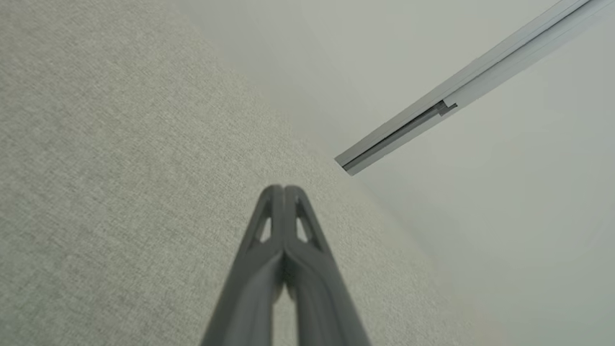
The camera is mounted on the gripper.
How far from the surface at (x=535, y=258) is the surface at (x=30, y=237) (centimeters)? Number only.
101.9

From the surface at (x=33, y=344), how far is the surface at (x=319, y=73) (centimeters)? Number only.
63.5

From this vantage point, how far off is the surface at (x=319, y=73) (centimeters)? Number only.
69.0

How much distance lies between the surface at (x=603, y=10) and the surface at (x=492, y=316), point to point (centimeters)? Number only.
80.2

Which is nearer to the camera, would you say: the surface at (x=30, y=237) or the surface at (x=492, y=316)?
surface at (x=30, y=237)

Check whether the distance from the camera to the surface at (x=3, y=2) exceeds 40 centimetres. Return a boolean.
false

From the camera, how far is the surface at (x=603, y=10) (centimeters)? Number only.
58.0

